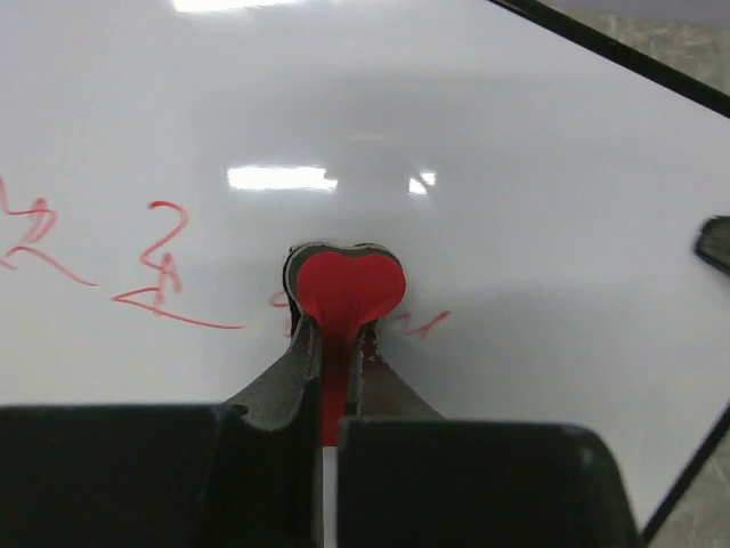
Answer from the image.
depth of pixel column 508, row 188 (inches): 6.1
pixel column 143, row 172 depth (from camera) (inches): 5.9
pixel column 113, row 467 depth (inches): 1.3
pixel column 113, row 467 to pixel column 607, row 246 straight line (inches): 6.5
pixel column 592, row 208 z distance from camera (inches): 6.1
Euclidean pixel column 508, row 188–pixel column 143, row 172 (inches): 4.9
